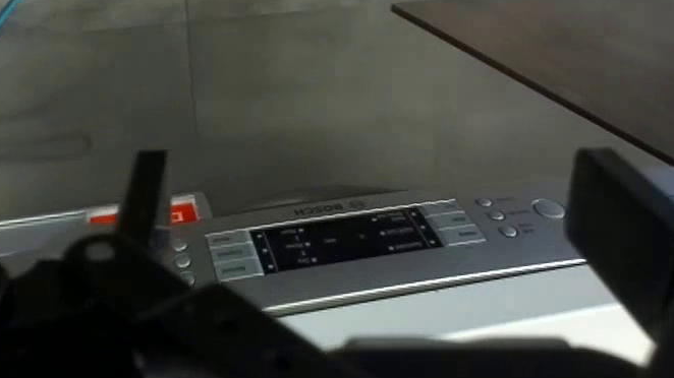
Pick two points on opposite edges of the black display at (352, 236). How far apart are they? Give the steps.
Real span: about 12.0 cm
Opposite edges: (256, 252), (428, 225)
Apparent span = sqrt((428 - 256)^2 + (252 - 225)^2) = 174 px
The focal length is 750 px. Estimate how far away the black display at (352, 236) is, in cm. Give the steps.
Depth = focal length * real span / apparent span = 750 * 12.0 / 174 = 51.7 cm
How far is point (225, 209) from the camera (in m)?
0.564
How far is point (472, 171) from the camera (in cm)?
61.5
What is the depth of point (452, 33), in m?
1.018
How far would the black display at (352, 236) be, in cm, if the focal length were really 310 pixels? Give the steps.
Depth = focal length * real span / apparent span = 310 * 12.0 / 174 = 21.4 cm
